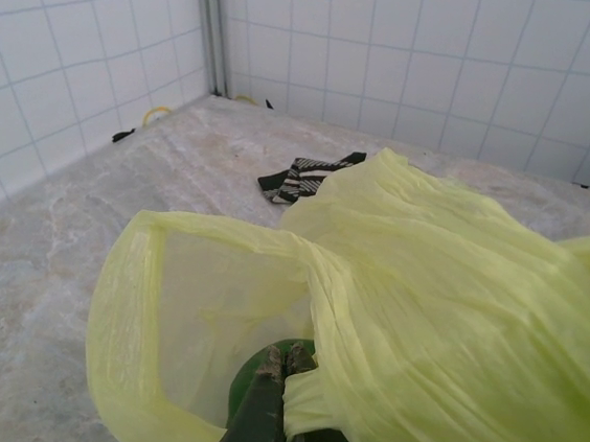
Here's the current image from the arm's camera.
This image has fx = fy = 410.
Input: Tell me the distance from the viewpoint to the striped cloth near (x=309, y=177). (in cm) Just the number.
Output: 51.1
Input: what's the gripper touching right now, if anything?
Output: its dark tips are at a green object inside the thin bag, though it's hard to tell if they're gripping it.
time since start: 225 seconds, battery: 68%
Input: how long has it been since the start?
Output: 225 seconds
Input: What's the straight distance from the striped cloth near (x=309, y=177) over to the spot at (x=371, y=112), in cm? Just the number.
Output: 27.7
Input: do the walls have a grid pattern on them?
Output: yes, the walls are white with a grid of lines.
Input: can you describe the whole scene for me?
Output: a thin yellow-green plastic bag sits open in front of the camera, with something green inside it near the dark gripper tips. behind it there's a black and white patterned cloth on a mottled, greyish surface. white walls with a grid pattern meet in a corner at the back.
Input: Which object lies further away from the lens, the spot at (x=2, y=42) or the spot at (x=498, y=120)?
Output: spot at (x=498, y=120)
